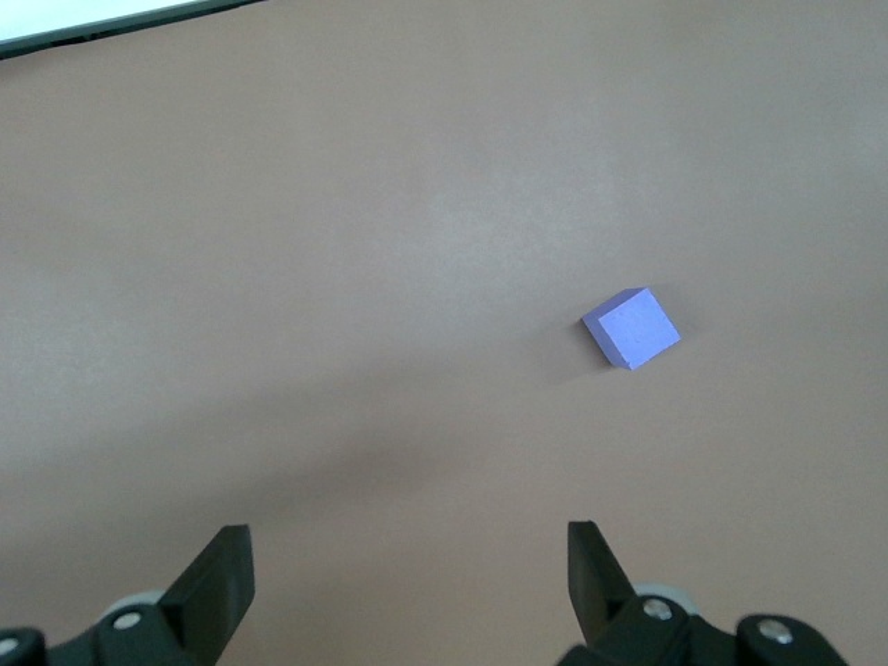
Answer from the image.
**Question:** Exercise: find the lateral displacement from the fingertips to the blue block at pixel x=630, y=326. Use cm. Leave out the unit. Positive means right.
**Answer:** 19.3

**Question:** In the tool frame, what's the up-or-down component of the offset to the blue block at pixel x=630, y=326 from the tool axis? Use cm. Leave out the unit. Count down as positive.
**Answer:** -2.6

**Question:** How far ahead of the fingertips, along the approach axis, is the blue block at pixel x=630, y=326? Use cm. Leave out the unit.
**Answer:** 36.2

